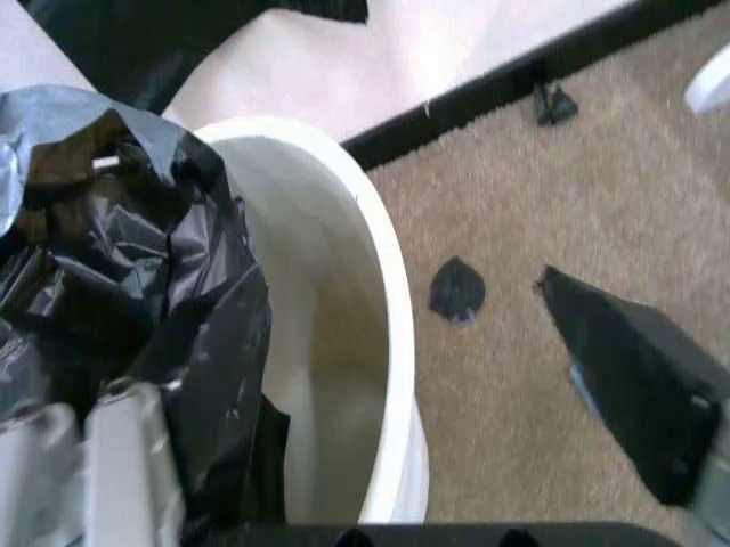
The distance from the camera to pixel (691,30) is 0.490 m.
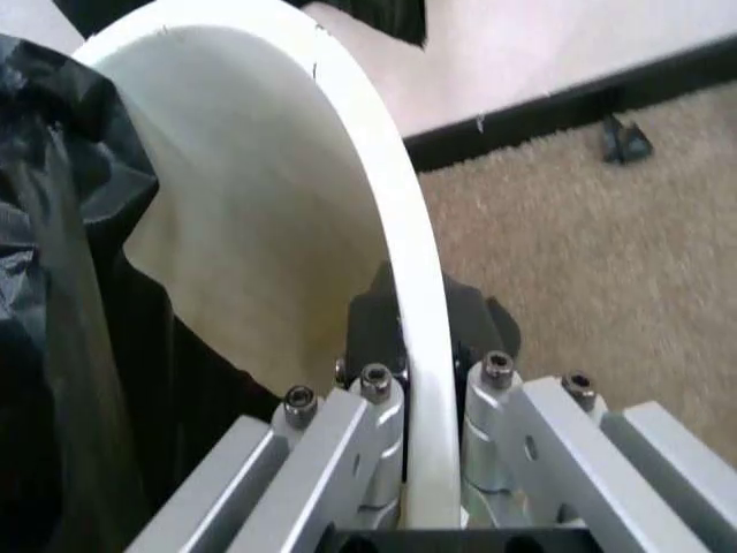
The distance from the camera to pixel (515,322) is 0.416 m.
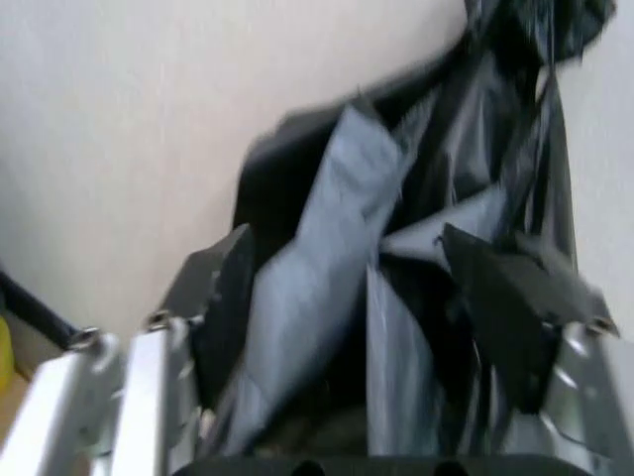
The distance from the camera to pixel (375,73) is 0.264 m.
